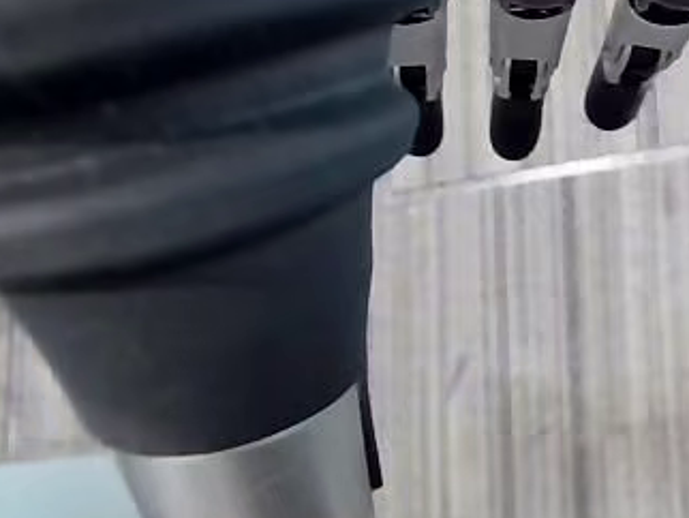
Check whether the distance from the camera to pixel <7, 367> exceeds 74 cm.

yes

How far from the camera would you say pixel <478, 337> is in centimetres? Reply in plain English.

Maybe 63.7 cm.

I'd like to know the distance between pixel <200, 407> and pixel <7, 367>. I need it in centimetres. Reply in plain English.

My estimate is 109.1 cm.

Depth order question: does pixel <604, 501> come after pixel <386, 108> going away from the camera?

yes

